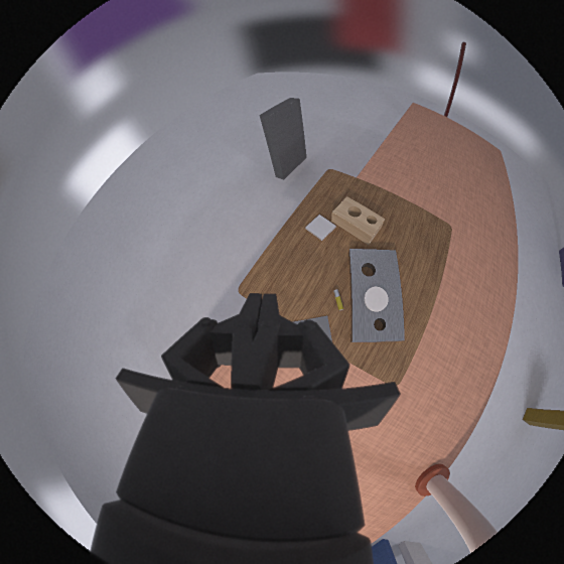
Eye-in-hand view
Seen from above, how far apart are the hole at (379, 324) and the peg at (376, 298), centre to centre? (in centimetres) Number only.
5.2
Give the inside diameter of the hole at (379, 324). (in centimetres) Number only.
2.6
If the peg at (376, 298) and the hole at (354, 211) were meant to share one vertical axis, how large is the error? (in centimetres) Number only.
21.3
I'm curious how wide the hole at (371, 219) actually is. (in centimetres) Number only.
2.6
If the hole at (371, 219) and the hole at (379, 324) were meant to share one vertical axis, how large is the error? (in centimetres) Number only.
23.9
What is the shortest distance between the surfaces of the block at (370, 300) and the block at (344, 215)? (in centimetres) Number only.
2.3
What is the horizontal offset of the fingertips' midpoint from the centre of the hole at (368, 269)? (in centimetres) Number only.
20.8
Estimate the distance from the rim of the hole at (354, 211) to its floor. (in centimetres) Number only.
2.8
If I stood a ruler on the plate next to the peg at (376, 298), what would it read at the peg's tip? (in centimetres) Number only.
0.6
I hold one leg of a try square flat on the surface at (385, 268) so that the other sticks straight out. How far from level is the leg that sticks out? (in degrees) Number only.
90
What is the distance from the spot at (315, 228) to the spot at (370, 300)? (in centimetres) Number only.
21.9
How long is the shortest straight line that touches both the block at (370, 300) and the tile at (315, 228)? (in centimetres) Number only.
6.8
